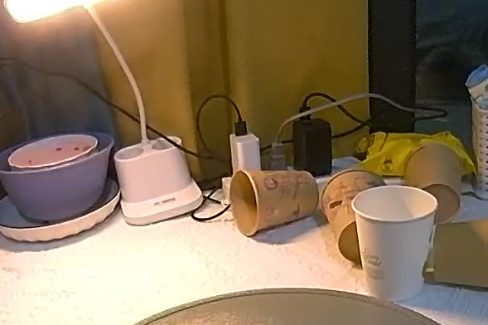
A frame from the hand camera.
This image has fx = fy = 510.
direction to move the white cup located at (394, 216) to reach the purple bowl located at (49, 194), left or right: left
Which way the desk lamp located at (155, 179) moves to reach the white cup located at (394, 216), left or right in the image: right.
